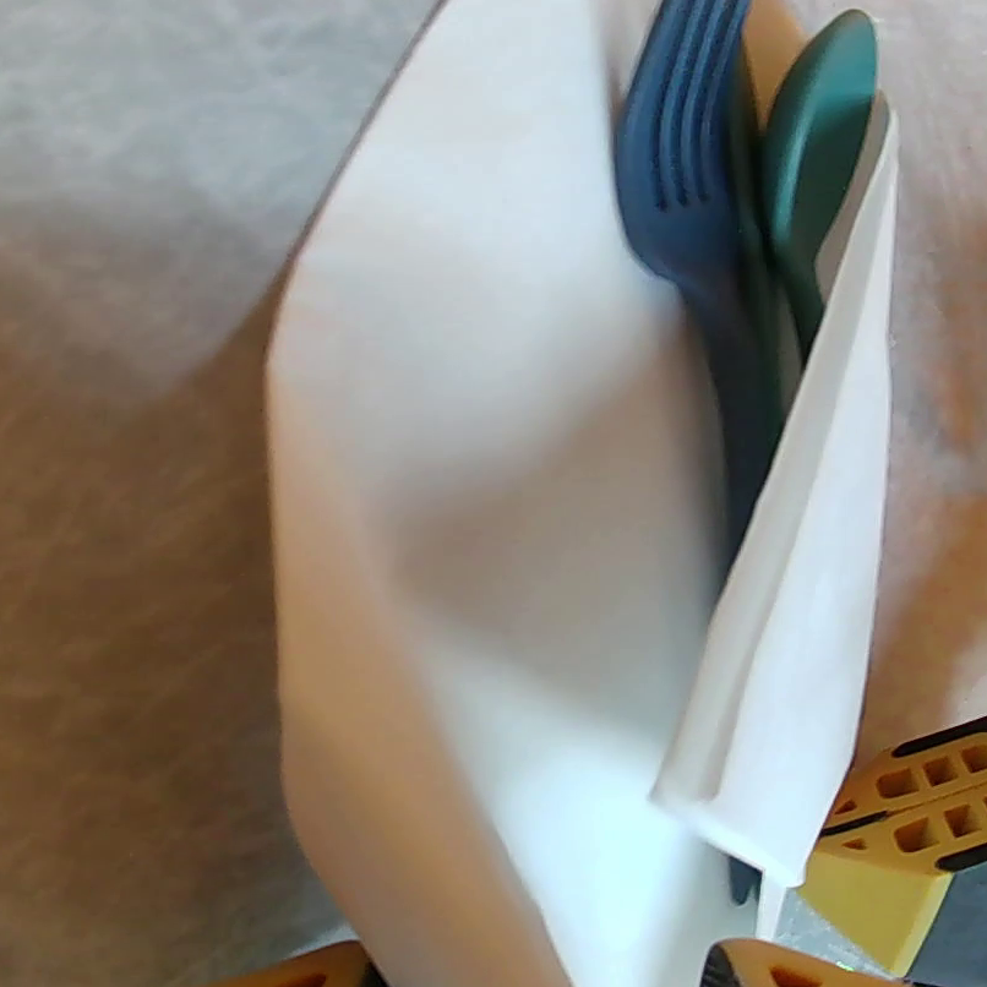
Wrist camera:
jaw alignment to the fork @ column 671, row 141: 3 cm right / 9 cm up
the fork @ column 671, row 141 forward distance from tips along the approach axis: 5 cm
